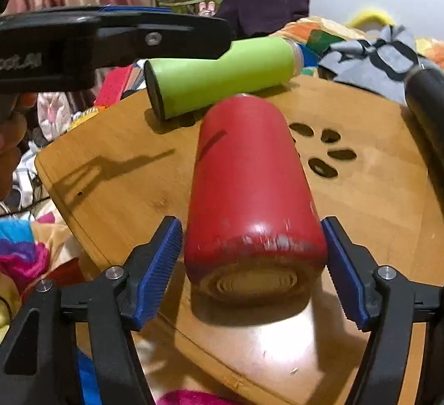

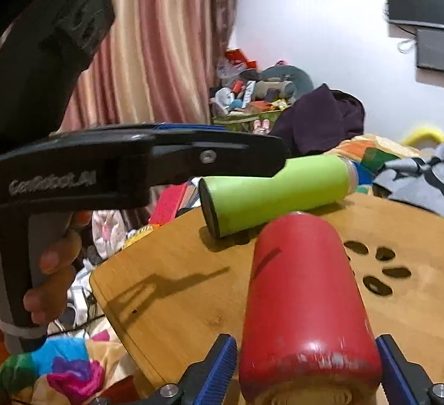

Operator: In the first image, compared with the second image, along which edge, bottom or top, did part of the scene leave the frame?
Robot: top
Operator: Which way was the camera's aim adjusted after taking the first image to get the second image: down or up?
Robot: up
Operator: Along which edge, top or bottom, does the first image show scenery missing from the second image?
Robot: bottom
